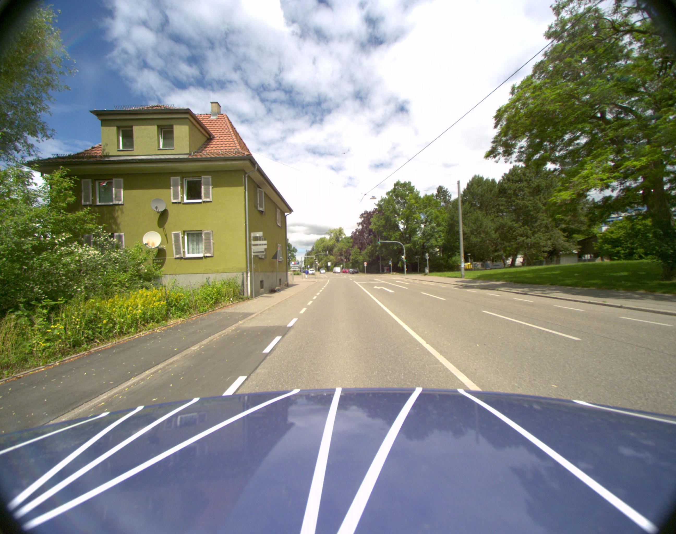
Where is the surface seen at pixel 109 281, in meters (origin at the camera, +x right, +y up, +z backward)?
(-7.12, -0.36, -7.35)

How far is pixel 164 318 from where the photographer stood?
6.88 m

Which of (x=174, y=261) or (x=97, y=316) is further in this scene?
(x=174, y=261)

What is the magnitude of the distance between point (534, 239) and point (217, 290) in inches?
1544

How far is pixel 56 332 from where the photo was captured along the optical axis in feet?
14.0

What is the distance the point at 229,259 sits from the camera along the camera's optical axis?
1179cm

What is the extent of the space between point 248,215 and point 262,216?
222 centimetres

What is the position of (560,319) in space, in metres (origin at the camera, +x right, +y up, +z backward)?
(6.57, -1.46, -7.06)

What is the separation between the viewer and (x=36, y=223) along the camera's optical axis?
16.6ft

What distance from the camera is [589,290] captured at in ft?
39.3

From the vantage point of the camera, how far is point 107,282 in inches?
294

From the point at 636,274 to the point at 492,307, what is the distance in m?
14.2

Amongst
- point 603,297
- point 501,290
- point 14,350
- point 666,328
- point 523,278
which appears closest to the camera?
point 14,350

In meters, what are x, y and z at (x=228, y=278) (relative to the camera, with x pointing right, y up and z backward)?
(-5.51, -0.43, -11.77)

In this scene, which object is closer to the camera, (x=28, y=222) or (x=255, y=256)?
(x=28, y=222)

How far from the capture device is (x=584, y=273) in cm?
1734

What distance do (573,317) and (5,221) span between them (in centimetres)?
1421

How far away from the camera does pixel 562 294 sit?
11.4 m

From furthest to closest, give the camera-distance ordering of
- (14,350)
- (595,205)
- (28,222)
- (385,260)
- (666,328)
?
(385,260) > (595,205) > (666,328) > (28,222) > (14,350)

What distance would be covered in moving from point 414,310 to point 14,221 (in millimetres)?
10593

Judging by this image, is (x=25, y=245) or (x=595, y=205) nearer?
(x=25, y=245)

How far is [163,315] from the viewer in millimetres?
6816

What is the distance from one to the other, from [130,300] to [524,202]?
140 ft
